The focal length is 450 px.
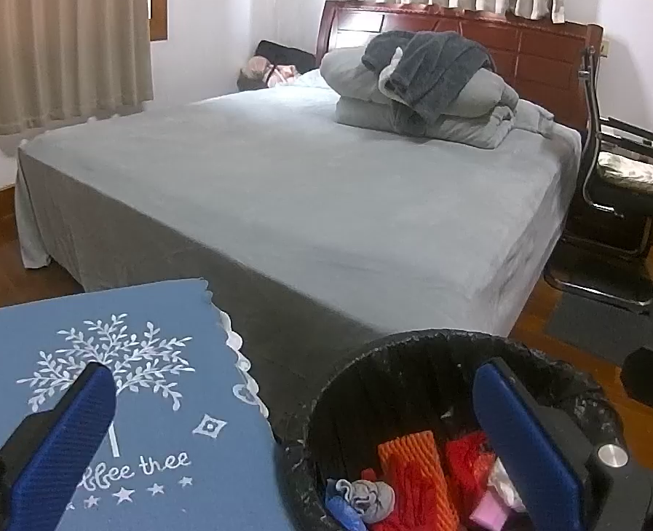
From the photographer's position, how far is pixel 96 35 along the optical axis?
1.853 metres

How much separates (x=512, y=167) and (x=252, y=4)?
2359mm

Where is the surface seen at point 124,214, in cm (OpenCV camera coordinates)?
(-50.2, -12.3, 102.8)

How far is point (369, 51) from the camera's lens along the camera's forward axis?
1.544m

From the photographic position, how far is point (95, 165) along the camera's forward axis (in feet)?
3.896

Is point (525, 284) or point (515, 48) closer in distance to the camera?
point (525, 284)

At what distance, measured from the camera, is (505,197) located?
3.600ft

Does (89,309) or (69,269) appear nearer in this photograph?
(89,309)

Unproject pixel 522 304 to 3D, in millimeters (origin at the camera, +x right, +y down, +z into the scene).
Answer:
(566, 117, 1200)

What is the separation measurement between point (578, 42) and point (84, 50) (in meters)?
2.560

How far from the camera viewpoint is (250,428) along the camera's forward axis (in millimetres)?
405

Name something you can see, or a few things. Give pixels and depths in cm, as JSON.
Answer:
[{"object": "grey wad", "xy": [371, 497], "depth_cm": 43.3}, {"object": "black liner", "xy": [360, 374], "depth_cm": 47.0}, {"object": "black chair", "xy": [630, 191], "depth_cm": 132.9}, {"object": "grey-blue cover", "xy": [331, 191], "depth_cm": 105.4}]

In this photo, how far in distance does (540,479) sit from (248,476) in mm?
326

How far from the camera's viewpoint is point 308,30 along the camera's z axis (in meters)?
2.806

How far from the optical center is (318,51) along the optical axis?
2752 millimetres

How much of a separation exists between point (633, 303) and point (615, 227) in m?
0.497

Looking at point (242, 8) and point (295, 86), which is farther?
point (242, 8)

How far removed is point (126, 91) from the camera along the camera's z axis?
2.139 meters
